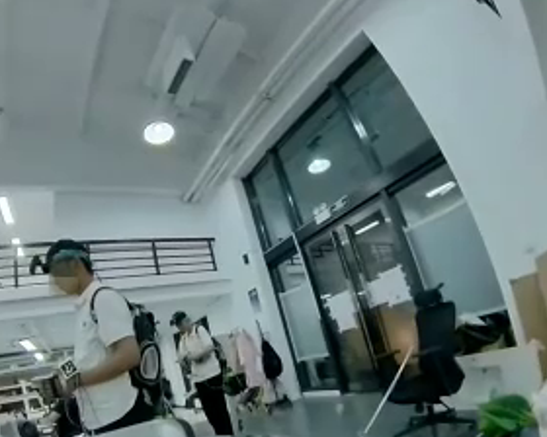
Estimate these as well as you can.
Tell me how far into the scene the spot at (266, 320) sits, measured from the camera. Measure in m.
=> approximately 4.814 m
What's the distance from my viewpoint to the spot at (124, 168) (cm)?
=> approximately 567.1 cm
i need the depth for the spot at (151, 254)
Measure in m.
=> approximately 5.264 m
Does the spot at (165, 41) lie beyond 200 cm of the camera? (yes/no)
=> yes
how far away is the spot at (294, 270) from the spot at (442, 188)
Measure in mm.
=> approximately 2633 mm
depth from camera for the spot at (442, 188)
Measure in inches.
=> approximately 131.4 in
